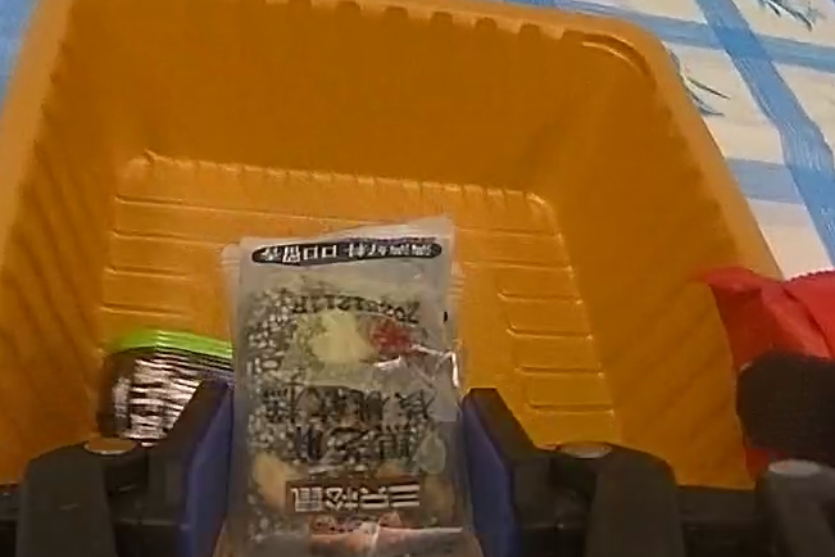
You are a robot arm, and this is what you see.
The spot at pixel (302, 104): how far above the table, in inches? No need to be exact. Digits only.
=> 1
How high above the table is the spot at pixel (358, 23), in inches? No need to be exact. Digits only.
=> 2
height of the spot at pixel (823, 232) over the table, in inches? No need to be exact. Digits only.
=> 0
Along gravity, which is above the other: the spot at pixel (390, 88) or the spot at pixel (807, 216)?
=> spot at pixel (390, 88)
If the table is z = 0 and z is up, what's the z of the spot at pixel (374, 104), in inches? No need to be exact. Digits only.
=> 1
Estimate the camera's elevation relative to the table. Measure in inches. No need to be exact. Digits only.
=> 9
